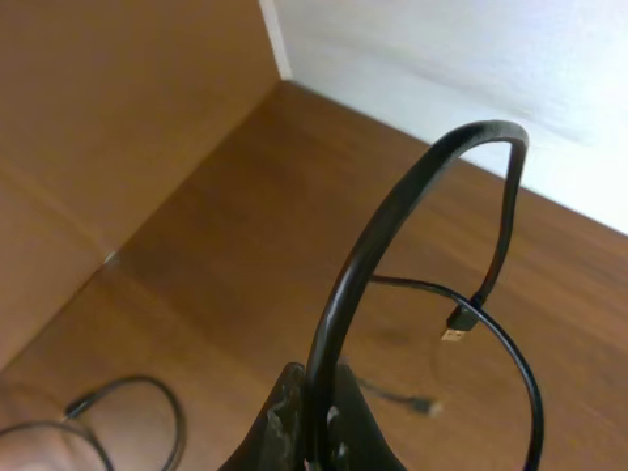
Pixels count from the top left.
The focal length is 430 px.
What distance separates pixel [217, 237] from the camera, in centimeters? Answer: About 63.7 centimeters
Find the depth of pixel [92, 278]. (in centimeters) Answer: About 63.4 centimeters
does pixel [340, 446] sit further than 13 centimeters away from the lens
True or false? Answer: False
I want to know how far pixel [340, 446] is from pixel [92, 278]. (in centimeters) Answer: About 66.2 centimeters
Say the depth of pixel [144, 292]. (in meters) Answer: About 0.610 meters
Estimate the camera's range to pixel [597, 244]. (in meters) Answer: About 0.552 meters
